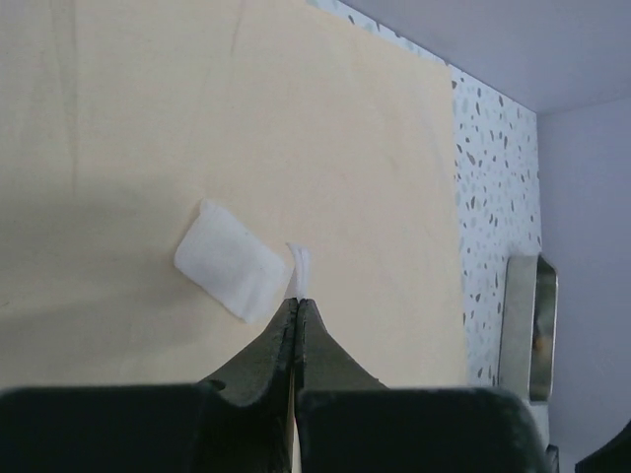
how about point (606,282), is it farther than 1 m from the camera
no
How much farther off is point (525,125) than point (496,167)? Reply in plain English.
How much farther point (525,125) is than point (496,167) from the camera: 0.128 m.
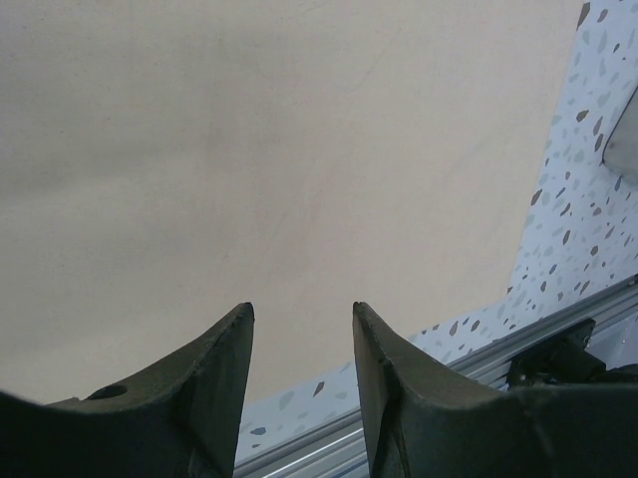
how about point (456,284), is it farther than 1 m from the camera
no
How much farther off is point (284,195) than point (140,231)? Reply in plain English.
How much farther point (284,195) is than point (140,231) from the camera: 0.038 m.
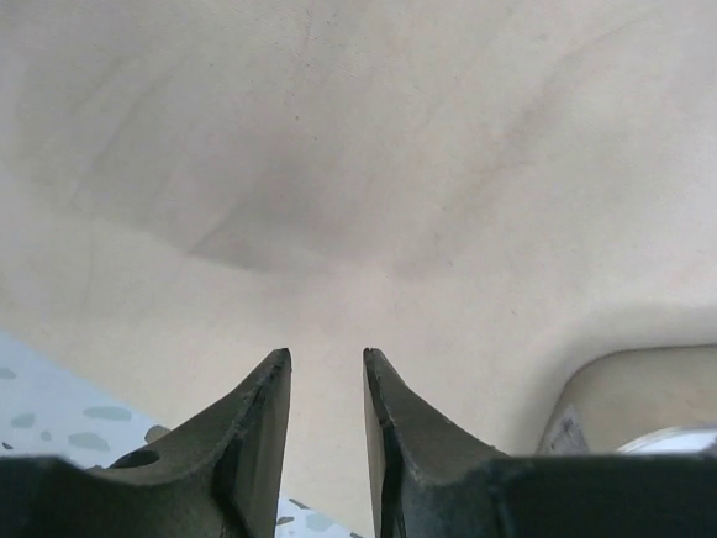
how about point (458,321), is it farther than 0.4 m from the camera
no
